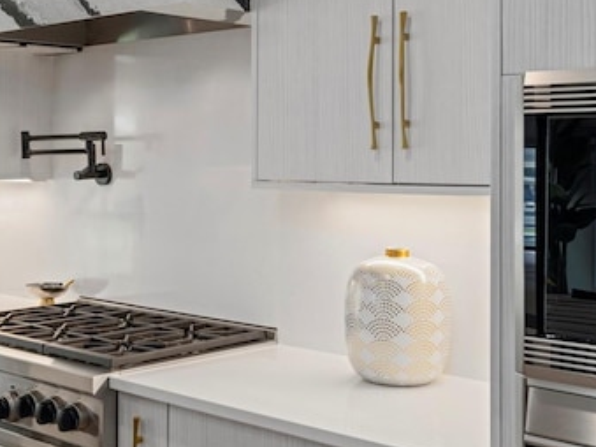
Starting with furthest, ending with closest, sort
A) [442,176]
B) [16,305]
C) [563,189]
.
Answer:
1. [16,305]
2. [442,176]
3. [563,189]

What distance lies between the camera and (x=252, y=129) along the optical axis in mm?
2518

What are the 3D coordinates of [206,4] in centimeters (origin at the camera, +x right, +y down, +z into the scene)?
(-22, -53, 242)

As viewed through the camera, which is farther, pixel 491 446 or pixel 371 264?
pixel 371 264

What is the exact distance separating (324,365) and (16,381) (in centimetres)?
80

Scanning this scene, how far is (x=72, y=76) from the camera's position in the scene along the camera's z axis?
11.3 ft

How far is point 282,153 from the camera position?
2433 mm

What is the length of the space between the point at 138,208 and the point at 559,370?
5.99 ft

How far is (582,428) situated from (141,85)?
1.95 m

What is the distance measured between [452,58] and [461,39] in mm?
43

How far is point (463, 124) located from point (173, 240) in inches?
48.5

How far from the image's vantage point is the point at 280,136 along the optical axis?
243 cm

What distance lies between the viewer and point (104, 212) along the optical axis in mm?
3319

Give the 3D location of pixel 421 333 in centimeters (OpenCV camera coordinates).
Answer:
(28, 25, 233)

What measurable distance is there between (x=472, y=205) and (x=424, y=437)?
0.71 m

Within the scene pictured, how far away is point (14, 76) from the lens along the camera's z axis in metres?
3.43

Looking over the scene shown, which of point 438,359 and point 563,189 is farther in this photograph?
point 438,359

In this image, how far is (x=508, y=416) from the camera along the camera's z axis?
171cm

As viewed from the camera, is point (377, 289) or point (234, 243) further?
point (234, 243)

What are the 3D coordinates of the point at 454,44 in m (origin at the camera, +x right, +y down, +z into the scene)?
(0.32, -0.37, 2.13)

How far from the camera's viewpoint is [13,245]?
12.2 ft

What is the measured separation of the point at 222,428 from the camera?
83.7 inches

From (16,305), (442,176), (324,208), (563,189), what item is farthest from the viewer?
(16,305)
